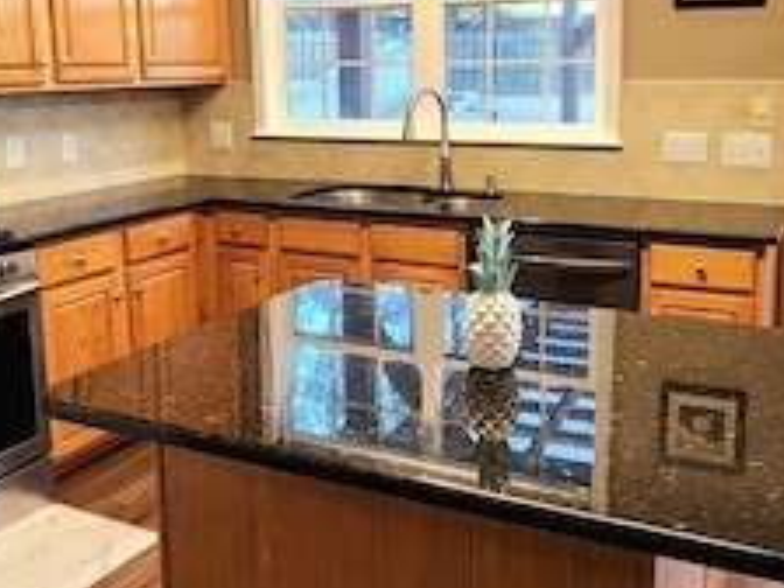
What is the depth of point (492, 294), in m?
1.62
